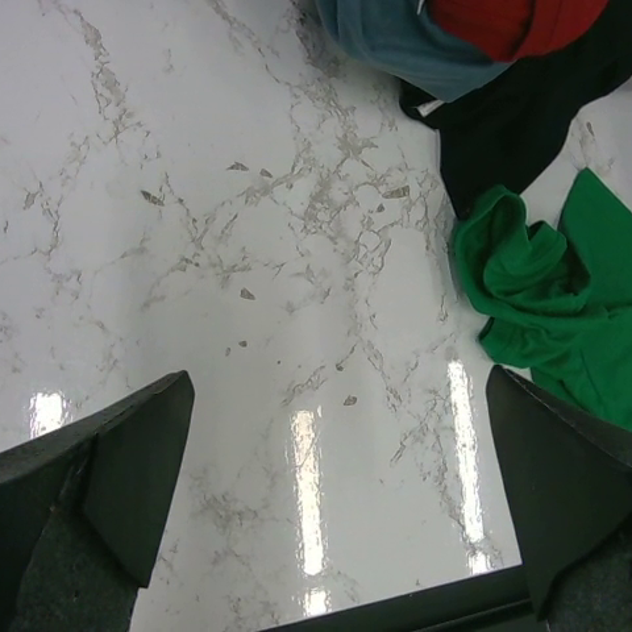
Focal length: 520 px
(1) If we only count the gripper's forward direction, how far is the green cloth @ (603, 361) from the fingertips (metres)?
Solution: 0.17 m in the pointing direction.
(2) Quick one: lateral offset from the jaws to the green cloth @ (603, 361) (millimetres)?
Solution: Should be 227 mm to the right.
